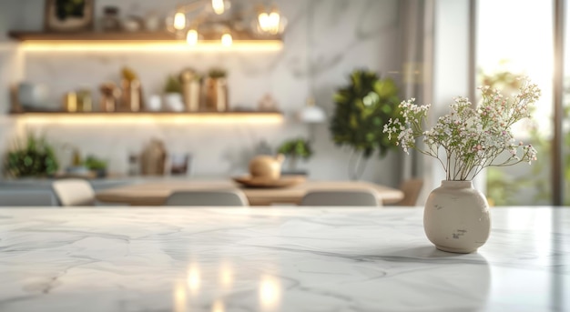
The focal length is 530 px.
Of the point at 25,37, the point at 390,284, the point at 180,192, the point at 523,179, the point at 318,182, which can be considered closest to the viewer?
the point at 390,284

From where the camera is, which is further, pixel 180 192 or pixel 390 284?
pixel 180 192

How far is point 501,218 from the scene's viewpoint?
1374mm

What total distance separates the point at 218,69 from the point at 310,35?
36.3 inches

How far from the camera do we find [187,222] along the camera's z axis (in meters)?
1.28

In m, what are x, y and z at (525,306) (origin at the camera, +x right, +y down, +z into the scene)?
(0.27, 0.17, 0.60)

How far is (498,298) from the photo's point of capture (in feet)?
2.07

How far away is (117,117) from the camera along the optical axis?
16.4 feet

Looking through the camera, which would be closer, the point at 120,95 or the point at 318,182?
the point at 318,182

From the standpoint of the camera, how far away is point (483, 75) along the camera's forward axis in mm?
4391

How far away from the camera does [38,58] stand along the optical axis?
499 centimetres

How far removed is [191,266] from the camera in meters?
0.79

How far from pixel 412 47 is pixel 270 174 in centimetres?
256

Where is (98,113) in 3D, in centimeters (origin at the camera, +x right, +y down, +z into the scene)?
(-166, -38, 476)

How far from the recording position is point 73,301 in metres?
0.62

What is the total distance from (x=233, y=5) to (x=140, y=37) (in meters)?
0.92

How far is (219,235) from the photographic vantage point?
42.9 inches

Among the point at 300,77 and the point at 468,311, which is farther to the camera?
the point at 300,77

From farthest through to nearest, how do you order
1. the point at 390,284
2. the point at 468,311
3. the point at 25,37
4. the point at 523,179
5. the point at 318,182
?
the point at 25,37, the point at 523,179, the point at 318,182, the point at 390,284, the point at 468,311

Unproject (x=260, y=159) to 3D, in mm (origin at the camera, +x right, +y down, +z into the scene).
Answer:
(-124, 19, 2748)

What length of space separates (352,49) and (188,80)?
1.56 metres

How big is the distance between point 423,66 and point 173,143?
2.38m

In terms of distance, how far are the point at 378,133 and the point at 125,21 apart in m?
2.45
